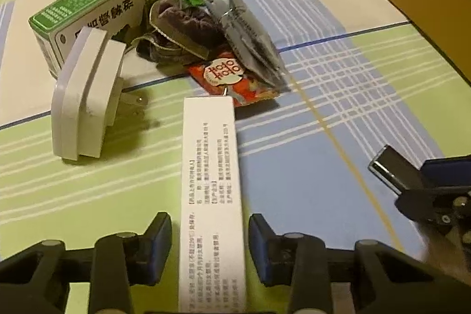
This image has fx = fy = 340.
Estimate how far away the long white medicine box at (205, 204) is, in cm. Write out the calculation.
Real size ≈ 2.6 cm
Endpoints: (181, 204), (241, 204)
Size in pixels = 241 - 181 = 60 px
Depth = focal length × real size / size in pixels = 340 × 2.6 / 60 = 14.7 cm
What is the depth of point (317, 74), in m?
0.244
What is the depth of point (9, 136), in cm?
21.1
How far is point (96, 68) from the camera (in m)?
0.172
